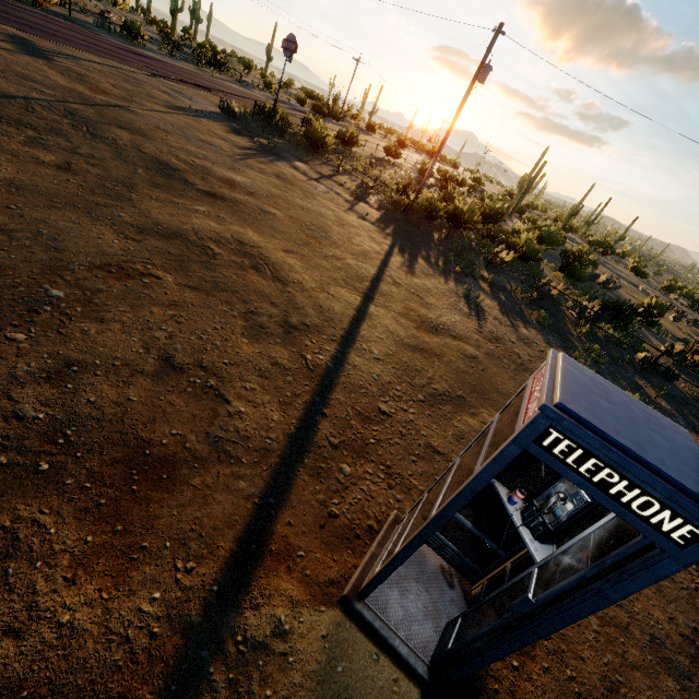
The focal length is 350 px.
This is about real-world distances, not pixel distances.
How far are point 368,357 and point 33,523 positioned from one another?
16.1ft

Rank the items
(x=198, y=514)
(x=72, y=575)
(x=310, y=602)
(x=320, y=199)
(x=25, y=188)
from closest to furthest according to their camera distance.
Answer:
(x=72, y=575) < (x=310, y=602) < (x=198, y=514) < (x=25, y=188) < (x=320, y=199)

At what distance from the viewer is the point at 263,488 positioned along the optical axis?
381 centimetres

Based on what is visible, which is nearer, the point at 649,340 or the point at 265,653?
the point at 265,653

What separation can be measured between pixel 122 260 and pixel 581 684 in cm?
819

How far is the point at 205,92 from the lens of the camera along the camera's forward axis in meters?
22.6

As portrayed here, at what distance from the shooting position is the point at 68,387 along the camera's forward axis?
12.4ft

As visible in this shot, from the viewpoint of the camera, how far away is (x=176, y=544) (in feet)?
10.1

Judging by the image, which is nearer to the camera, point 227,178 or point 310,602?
point 310,602

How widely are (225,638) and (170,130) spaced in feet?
49.3

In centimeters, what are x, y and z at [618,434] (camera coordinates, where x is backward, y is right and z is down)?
(-186, 143, 45)

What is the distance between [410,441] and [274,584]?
2.77m

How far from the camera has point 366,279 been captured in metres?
9.52

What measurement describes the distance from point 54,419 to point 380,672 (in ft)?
12.5

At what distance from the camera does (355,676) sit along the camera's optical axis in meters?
2.85

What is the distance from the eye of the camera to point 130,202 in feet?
24.7

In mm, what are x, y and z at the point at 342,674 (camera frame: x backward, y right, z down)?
(-2826, -57, 2627)

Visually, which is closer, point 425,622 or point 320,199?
point 425,622

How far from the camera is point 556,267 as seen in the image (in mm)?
26719

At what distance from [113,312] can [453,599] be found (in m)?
5.47

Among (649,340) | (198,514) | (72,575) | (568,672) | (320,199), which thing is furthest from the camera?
(649,340)

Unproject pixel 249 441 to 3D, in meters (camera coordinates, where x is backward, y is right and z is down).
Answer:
(-4.17, -1.19, 1.10)

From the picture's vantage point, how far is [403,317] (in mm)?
8695
